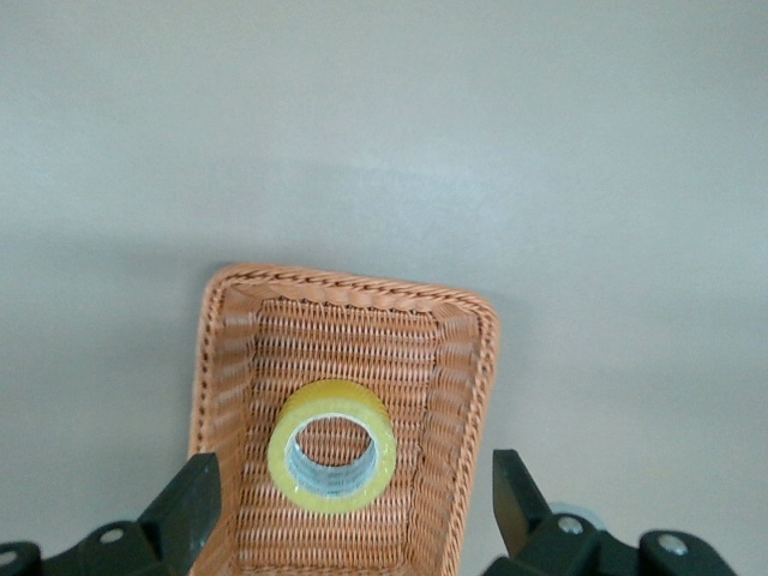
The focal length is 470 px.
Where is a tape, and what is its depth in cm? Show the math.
Pixel: (324, 489)
Edge pixels: (331, 379), (331, 513)
Span in the image = 513 − 379 = 134 px
Physical span ≈ 11.7 cm
Distance from the camera = focal length × physical span ÷ span in the image = 470 × 11.7 ÷ 134 = 41.0 cm
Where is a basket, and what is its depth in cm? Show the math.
Pixel: (281, 329)
Edge pixels: (193, 417), (477, 441)
Span in the image = √((477 − 193)² + (441 − 417)²) = 285 px
Physical span ≈ 24.3 cm
Distance from the camera = focal length × physical span ÷ span in the image = 470 × 24.3 ÷ 285 = 40.1 cm
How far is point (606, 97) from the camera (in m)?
0.434
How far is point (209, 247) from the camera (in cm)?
41.8
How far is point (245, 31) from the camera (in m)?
0.397
